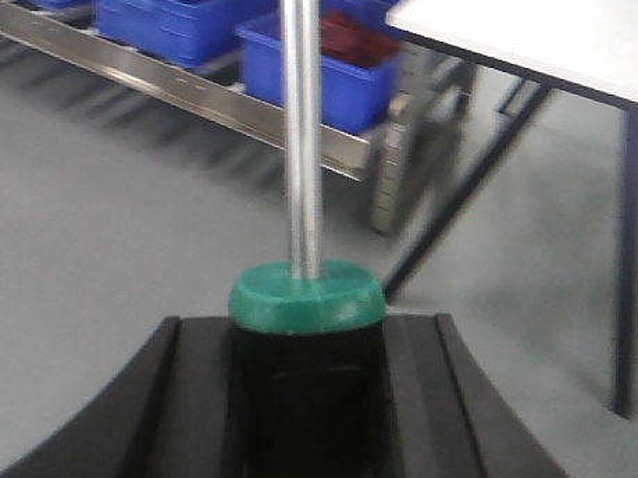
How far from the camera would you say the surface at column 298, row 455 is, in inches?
About 4.2in
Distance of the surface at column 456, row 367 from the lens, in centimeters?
About 10.0cm
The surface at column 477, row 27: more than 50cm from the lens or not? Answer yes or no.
Yes
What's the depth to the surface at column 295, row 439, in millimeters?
About 107mm
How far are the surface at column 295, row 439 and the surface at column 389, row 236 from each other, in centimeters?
About 169.2cm
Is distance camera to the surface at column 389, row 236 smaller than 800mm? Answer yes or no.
No
